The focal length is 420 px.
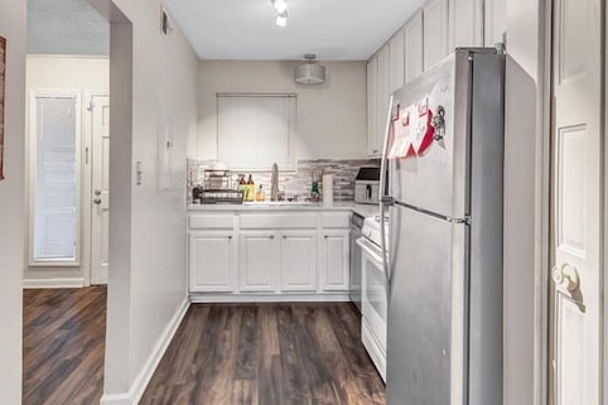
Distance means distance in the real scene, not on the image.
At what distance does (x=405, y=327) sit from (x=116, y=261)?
1420 mm

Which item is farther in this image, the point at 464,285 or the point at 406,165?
the point at 406,165

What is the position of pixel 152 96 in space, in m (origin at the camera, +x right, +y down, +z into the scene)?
(-0.91, -0.63, 2.44)

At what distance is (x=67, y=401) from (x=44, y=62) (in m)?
3.35

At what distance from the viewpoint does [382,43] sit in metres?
3.59

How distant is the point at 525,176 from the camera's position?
1.32 meters

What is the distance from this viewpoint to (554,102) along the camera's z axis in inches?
48.6

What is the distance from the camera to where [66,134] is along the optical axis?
412 centimetres

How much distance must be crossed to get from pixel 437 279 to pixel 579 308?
431 millimetres

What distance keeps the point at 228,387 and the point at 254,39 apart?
2641 mm

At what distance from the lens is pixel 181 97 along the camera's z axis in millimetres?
3298

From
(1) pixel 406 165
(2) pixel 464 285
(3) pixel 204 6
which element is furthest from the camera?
(3) pixel 204 6

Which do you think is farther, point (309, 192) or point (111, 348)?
point (309, 192)

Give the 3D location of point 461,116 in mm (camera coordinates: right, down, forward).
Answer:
(508, -280, 1363)

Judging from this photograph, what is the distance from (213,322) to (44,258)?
2.12 metres

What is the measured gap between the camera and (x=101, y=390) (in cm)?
232

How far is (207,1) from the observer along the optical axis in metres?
2.67

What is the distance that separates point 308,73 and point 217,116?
1011 millimetres

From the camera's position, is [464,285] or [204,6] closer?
[464,285]

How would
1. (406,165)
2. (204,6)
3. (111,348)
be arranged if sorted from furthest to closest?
(204,6) > (111,348) > (406,165)

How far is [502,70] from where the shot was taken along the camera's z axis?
1379mm

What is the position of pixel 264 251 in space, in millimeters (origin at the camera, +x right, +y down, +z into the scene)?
(-359, 432, 3747)

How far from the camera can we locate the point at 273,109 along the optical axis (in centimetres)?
421
